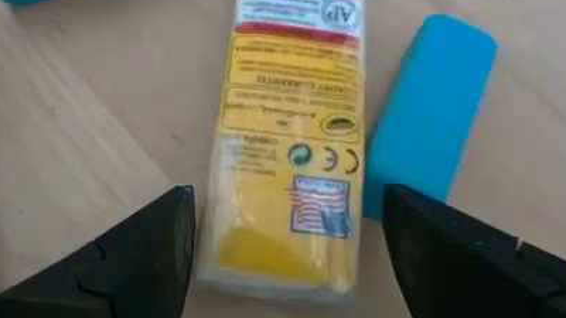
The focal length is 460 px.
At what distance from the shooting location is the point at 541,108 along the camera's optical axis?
0.14 m

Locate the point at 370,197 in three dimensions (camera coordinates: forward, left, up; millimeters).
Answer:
(114, -21, -9)

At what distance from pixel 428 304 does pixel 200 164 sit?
2.43 inches

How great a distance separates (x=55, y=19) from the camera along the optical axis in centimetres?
12.3

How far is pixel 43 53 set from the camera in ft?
0.39

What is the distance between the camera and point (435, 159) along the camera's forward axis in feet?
0.37

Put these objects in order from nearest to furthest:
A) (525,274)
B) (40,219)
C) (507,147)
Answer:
1. (525,274)
2. (40,219)
3. (507,147)

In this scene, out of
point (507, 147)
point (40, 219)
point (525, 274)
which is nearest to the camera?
point (525, 274)

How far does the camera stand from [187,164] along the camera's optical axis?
117mm

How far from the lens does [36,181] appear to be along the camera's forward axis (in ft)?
0.36

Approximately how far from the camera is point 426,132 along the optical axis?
0.379ft

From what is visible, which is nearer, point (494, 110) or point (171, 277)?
point (171, 277)

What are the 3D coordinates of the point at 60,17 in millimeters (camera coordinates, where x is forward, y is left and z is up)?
(123, 64, 41)

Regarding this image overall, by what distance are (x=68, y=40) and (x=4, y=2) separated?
0.069 ft

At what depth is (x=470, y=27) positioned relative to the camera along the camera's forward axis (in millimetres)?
126

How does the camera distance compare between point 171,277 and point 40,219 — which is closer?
point 171,277

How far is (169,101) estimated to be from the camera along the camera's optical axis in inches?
4.76

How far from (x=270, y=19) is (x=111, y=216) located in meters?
0.06

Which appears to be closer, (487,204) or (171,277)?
(171,277)

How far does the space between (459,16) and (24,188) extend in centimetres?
13.3

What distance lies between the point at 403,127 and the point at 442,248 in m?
0.04

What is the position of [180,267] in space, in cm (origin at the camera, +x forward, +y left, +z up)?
(9.0, 2.0, -2.1)

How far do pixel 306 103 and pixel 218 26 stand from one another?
0.04 meters
